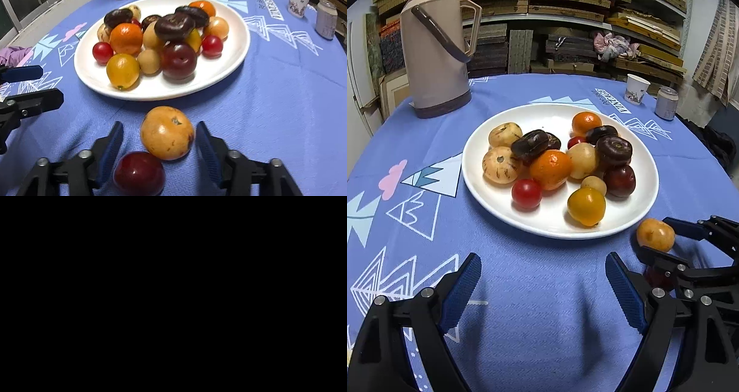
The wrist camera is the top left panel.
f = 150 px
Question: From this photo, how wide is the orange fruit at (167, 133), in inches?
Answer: 1.6 in

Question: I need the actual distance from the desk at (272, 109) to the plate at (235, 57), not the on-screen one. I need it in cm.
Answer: 7.2 cm

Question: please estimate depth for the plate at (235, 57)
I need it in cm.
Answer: 14.9 cm

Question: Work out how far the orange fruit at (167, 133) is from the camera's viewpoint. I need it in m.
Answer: 0.105 m

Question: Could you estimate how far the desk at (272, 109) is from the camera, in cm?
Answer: 13.1 cm

